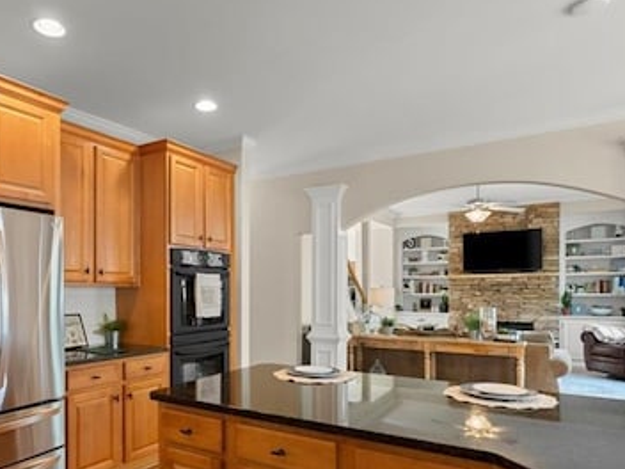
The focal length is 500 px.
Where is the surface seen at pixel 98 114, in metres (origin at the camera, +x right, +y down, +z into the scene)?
(-1.67, -0.93, 3.79)

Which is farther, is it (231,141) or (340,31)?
(231,141)

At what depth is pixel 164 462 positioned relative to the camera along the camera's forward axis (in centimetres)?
196

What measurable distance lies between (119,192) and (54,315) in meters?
1.34

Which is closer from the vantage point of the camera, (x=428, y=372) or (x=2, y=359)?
(x=2, y=359)

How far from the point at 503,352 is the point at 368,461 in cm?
457

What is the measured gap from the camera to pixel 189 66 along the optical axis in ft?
10.1

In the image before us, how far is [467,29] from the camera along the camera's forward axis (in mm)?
2843

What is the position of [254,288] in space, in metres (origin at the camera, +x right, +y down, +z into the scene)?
(-0.60, 0.55, 5.03)

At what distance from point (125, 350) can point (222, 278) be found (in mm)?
1138

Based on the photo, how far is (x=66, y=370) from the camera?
2.85 m

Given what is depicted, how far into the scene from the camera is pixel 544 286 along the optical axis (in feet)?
32.4

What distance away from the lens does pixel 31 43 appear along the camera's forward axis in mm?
2667

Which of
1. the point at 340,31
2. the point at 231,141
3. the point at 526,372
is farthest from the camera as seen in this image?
the point at 526,372

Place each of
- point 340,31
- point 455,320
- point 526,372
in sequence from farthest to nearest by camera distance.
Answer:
point 455,320 > point 526,372 > point 340,31

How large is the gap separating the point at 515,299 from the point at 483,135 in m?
6.33

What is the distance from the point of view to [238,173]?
4.71 m

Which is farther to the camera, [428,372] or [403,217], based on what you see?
[403,217]

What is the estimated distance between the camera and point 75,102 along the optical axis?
3.51 m

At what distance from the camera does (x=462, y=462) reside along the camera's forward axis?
4.79ft

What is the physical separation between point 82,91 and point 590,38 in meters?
3.02

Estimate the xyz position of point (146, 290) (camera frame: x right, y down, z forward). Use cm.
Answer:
(-134, 45, 387)

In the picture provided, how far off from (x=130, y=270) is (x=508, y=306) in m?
8.04
